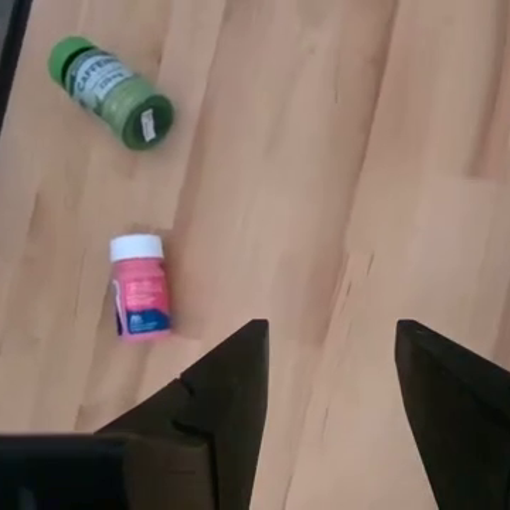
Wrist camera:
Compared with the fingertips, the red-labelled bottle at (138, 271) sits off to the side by 12.3 centimetres to the left.
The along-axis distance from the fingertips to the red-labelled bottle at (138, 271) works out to 21.0 centimetres.
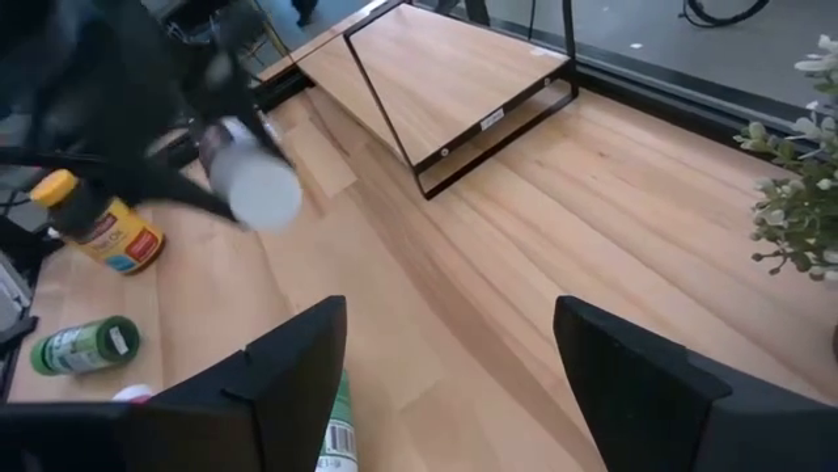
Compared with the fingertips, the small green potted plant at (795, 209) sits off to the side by 13.5 centimetres to the right.
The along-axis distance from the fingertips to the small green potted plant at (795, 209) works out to 6.0 centimetres.
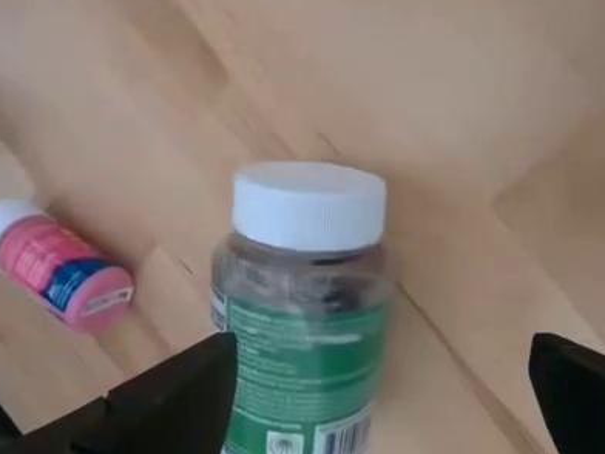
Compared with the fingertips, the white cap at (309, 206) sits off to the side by 2.0 centimetres to the left.
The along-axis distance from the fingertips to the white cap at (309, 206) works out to 4.5 centimetres.
